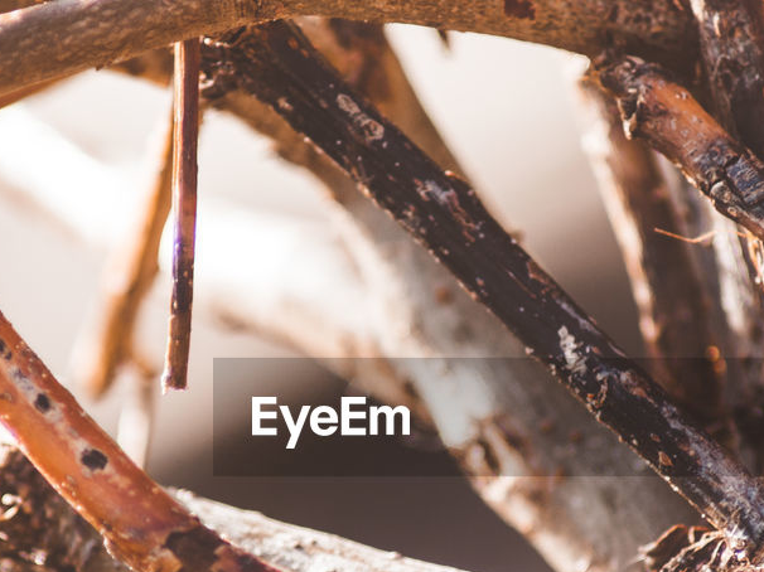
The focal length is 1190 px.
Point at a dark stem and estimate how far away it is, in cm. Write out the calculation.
Position in the image: (496, 271)
Edges: (243, 34), (762, 528)
Span in the image = √((762 - 243)² + (528 - 34)²) = 717 px
Real span ≈ 5.6 cm
Depth = focal length · real span / span in the image = 1190 · 5.6 / 717 = 9.3 cm
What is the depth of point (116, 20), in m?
0.074
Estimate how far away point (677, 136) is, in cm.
8.8
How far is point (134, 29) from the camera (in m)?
0.075
